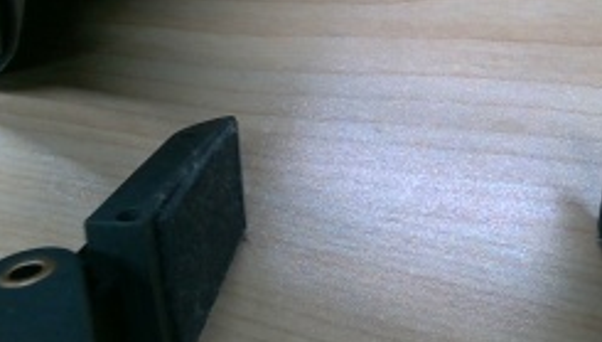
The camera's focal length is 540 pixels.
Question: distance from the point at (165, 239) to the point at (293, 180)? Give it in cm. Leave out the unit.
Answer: 4.7

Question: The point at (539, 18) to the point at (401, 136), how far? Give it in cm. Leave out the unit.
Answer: 4.6

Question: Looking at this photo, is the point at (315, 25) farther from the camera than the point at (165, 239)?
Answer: yep

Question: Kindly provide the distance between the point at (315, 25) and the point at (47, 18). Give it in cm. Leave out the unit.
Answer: 6.5

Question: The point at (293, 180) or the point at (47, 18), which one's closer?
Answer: point at (293, 180)

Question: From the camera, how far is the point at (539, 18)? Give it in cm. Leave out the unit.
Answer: 12.0

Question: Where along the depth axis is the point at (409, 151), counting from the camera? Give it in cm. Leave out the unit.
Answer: 11.1

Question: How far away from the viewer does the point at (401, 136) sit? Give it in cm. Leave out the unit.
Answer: 11.3

